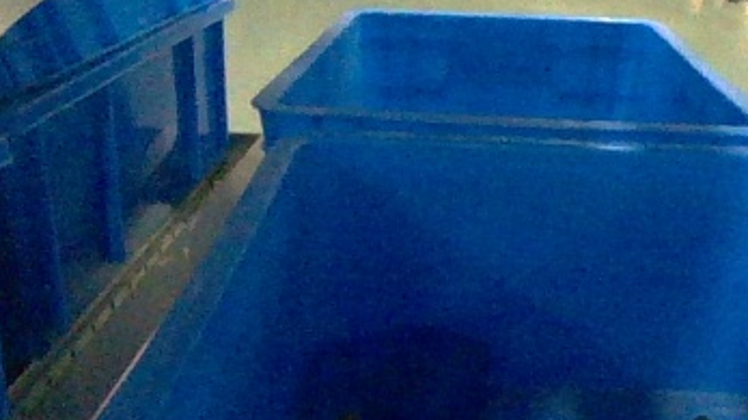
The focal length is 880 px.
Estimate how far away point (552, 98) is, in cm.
92.4
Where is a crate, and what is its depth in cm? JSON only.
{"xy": [473, 74], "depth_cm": 91.8}
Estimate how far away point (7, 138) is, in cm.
45.3
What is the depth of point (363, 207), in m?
0.494
